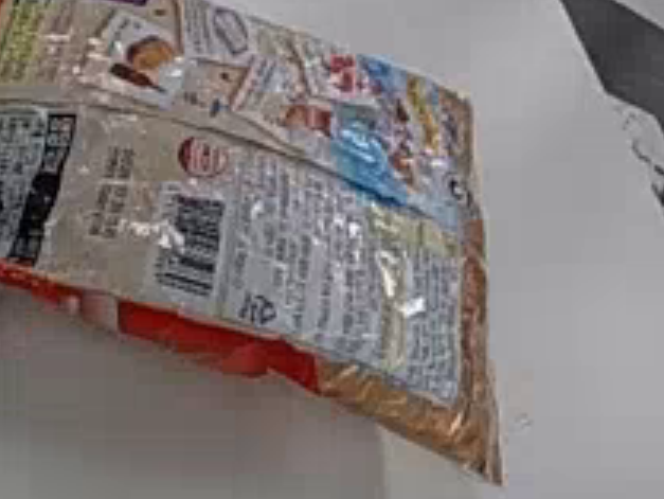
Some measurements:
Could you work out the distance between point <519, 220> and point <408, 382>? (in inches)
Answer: Approximately 8.3 in.
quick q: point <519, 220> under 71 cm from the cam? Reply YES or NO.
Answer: YES.
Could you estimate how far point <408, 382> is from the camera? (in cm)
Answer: Approximately 22.8 cm.
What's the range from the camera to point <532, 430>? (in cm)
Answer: Approximately 32.4 cm.
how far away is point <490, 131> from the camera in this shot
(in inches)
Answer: Approximately 17.7 in.
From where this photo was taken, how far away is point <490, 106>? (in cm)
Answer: Approximately 47.0 cm.
